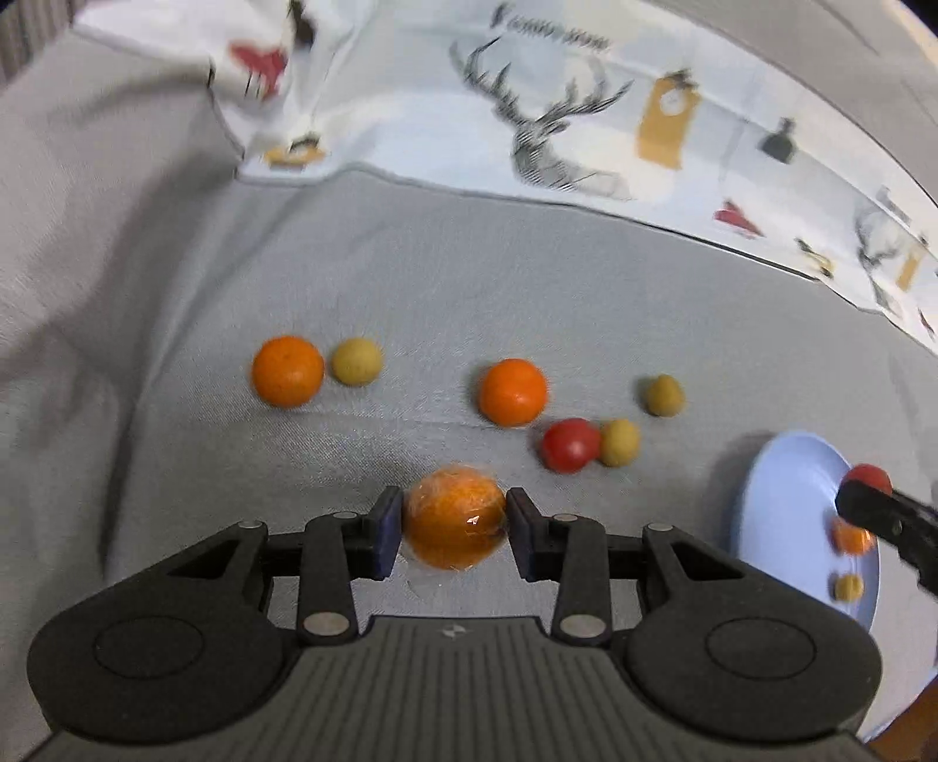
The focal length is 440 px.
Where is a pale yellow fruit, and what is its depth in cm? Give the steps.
Pixel: (356, 361)
Opposite edges: (329, 362), (383, 362)
Span in pixels = 383 - 329 = 54 px
Real span: about 3.0 cm
Distance = focal length * real span / span in pixels = 440 * 3.0 / 54 = 24.4 cm
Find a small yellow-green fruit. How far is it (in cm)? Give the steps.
Pixel: (619, 443)
Opposite edges: (619, 467), (621, 418)
Span in pixels = sqrt((621 - 619)^2 + (467 - 418)^2) = 49 px
Real span: about 2.9 cm
Distance = focal length * real span / span in pixels = 440 * 2.9 / 49 = 26.0 cm
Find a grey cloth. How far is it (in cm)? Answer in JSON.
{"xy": [381, 282], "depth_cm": 28.1}
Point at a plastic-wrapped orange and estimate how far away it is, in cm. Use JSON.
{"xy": [455, 519], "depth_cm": 13.2}
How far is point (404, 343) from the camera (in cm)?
26.4
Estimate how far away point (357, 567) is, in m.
0.097
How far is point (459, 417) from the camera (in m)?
0.249
